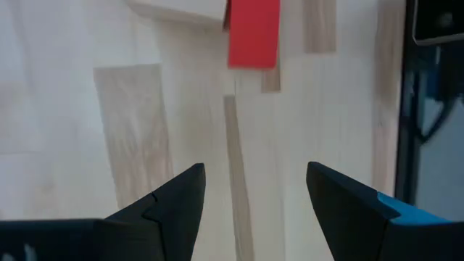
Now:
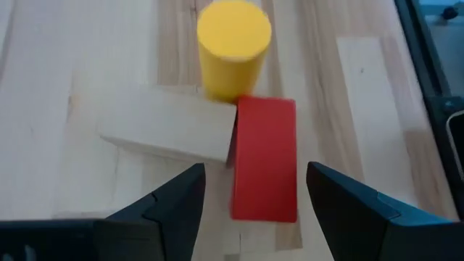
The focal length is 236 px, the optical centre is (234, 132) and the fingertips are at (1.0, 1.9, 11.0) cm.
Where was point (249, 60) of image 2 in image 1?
out of view
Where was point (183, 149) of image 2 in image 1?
[188, 11]
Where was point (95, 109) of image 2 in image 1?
out of view
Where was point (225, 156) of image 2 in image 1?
[222, 18]
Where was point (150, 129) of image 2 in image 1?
out of view
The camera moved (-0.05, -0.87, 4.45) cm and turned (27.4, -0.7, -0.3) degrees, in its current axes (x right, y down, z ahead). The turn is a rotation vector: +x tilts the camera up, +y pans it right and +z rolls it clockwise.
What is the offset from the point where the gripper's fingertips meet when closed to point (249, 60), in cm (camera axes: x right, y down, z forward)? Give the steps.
Same point in image 1: out of view, so can't triangulate
Depth ~ 9.3 cm
Right of the camera = (x - centre x) * depth / focal length = (249 - 234) * 9.3 / 236 = 0.6 cm
Down from the camera = (y - centre y) * depth / focal length = (60 - 132) * 9.3 / 236 = -2.8 cm
Offset = (right, down, depth) - fingertips = (0.6, -2.8, 9.3) - (1.0, 1.9, 11.0) = (-0.4, -4.7, -1.7) cm
Between the fingers? no
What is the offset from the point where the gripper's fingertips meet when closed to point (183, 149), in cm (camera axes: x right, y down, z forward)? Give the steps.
Same point in image 1: (188, 11)
Lens distortion: small, but the point shifts too little to triangulate reliably
Depth ~ 11.0 cm
Right of the camera = (x - centre x) * depth / focal length = (183 - 234) * 11.0 / 236 = -2.4 cm
Down from the camera = (y - centre y) * depth / focal length = (149 - 132) * 11.0 / 236 = 0.8 cm
Offset = (right, down, depth) - fingertips = (-2.4, 0.8, 11.0) - (1.0, 1.9, 11.0) = (-3.4, -1.1, 0.0) cm
Between the fingers? maybe
